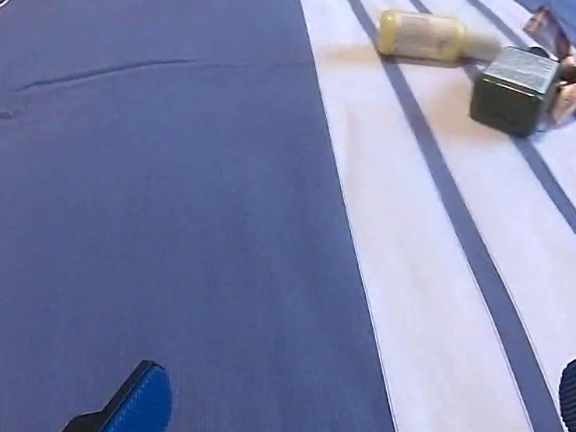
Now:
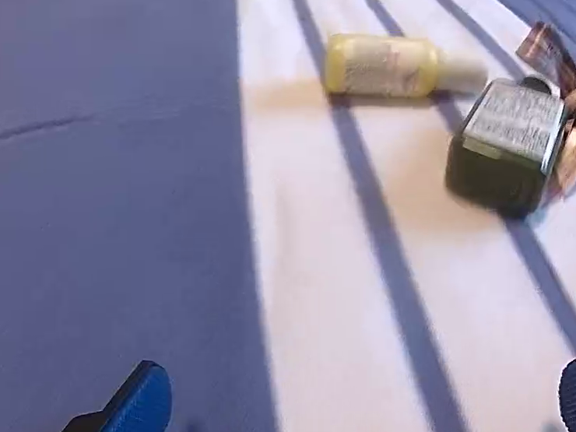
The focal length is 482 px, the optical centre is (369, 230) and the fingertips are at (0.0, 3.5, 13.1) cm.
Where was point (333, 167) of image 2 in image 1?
[388, 100]
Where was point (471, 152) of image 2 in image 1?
[488, 83]
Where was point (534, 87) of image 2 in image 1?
[535, 53]
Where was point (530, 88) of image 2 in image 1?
[532, 53]
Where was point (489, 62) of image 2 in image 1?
[502, 38]
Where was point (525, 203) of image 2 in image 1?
[527, 124]
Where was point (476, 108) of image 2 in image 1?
[492, 62]
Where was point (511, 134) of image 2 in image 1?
[516, 76]
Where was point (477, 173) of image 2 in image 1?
[492, 99]
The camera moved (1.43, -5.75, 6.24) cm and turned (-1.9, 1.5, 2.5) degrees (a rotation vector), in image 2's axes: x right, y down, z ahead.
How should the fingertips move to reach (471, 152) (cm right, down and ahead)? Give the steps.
Match in image 1: (488, 83)
Lens distortion: too large to triangulate
Depth ≈ 17.8 cm
Right of the camera ≈ 3.9 cm
Down from the camera ≈ -3.0 cm
Offset = (right, down, depth) - fingertips = (3.9, -3.0, 17.8) - (0.0, 3.5, 13.1) = (3.9, -6.5, 4.7) cm
Is that point where the fingertips would close? no
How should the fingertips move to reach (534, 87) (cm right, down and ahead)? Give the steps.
Match in image 1: (535, 53)
Lens distortion: too large to triangulate
Depth ≈ 22.1 cm
Right of the camera ≈ 8.2 cm
Down from the camera ≈ -7.1 cm
Offset = (right, down, depth) - fingertips = (8.2, -7.1, 22.1) - (0.0, 3.5, 13.1) = (8.2, -10.6, 9.0) cm
Is that point where the fingertips would close? no
